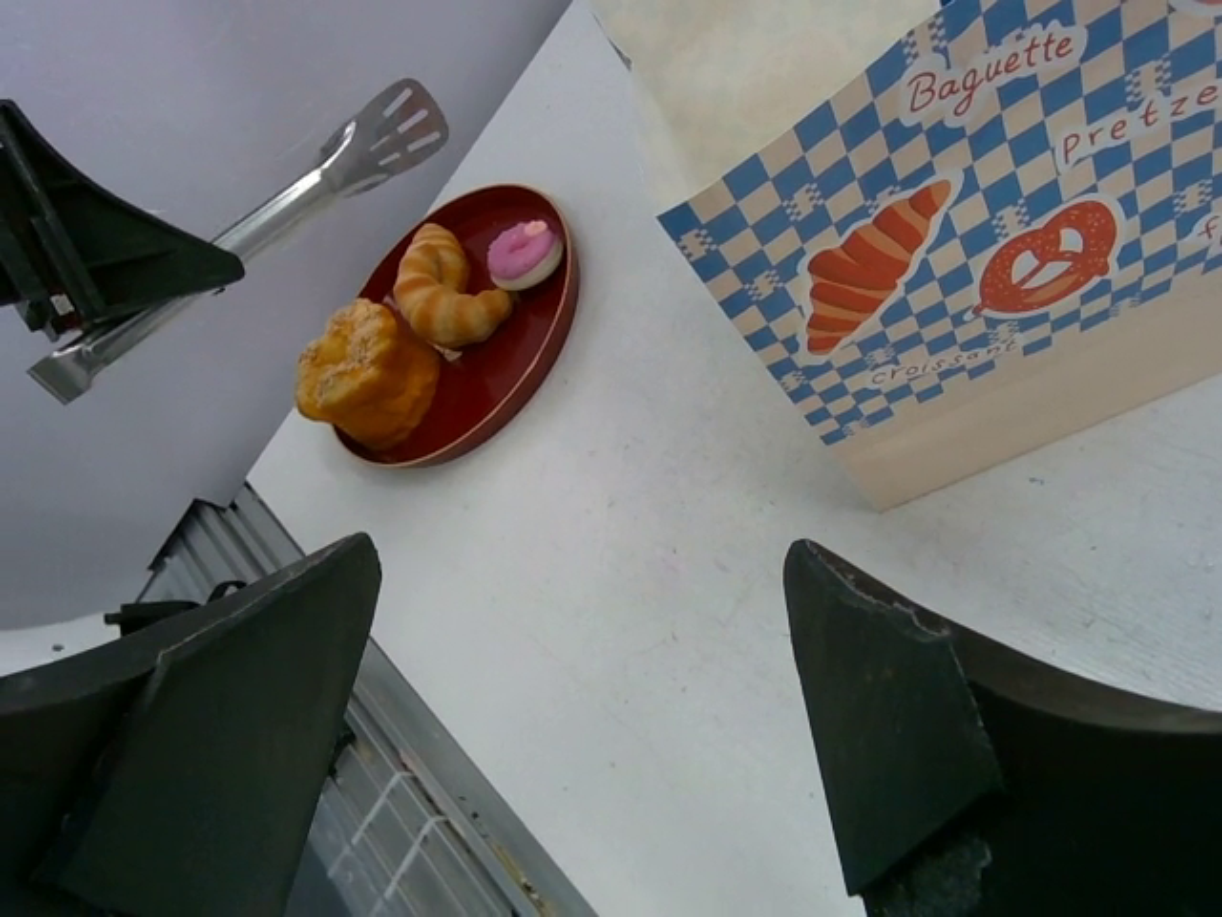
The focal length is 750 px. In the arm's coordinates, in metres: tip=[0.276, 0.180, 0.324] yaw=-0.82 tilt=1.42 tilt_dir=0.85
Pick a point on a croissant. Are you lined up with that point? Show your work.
Croissant: at (854, 276)
Spot straight below the gripper: (908, 754)
Gap right in the picture: about 0.048 m (measured in the arm's xy plane; from this camera angle, the point appears left of the landing spot)
Gap up in the picture: about 0.133 m
Picture right, in the arm's axes = (cos(yaw), sin(yaw)) = (cos(-0.82), sin(-0.82)) = (0.682, -0.731)
Picture up, in the arm's axes = (-sin(yaw), cos(yaw)) = (0.731, 0.682)
Move = gap right * picture right + gap up * picture up = 0.048 * (0.682, -0.731) + 0.133 * (0.731, 0.682) = (0.130, 0.056) m
Goal = tip + move = (0.276, 0.180) + (0.130, 0.056) = (0.406, 0.236) m
Distance to move = sqrt(0.130^2 + 0.056^2) = 0.142 m
Lined up (within 0.02 m)? 0.142 >= 0.02, so no
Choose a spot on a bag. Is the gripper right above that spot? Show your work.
Bag: at (965, 253)
Spot straight below the gripper: (908, 754)
Gap right in the picture: about 0.085 m
Gap up in the picture: about 0.142 m
Picture right, in the arm's axes = (cos(yaw), sin(yaw)) = (cos(-0.82), sin(-0.82)) = (0.682, -0.731)
Picture up, in the arm's axes = (-sin(yaw), cos(yaw)) = (0.731, 0.682)
Move = gap right * picture right + gap up * picture up = 0.085 * (0.682, -0.731) + 0.142 * (0.731, 0.682) = (0.162, 0.035) m
Goal = tip + move = (0.276, 0.180) + (0.162, 0.035) = (0.438, 0.215) m
Distance to move = sqrt(0.162^2 + 0.035^2) = 0.166 m
Lined up (within 0.02 m)? 0.166 >= 0.02, so no
